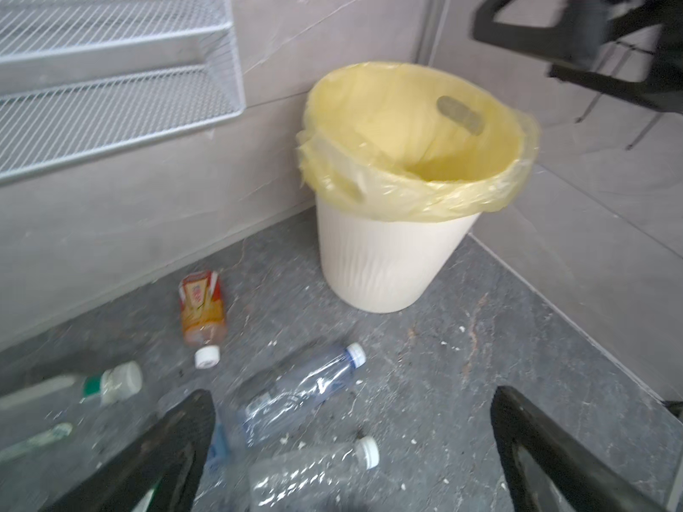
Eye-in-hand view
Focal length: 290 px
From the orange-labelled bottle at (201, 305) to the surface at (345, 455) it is 0.283m.
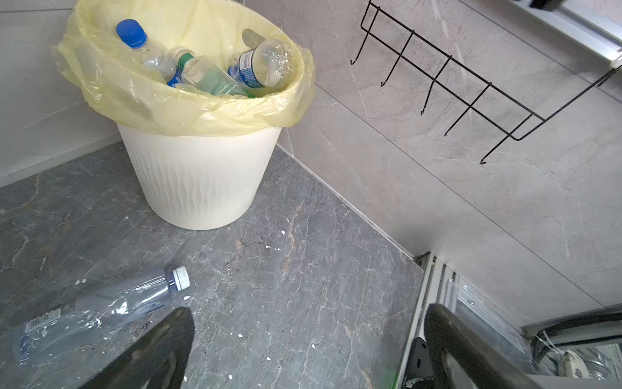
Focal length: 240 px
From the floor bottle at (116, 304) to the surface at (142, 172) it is 0.169m.
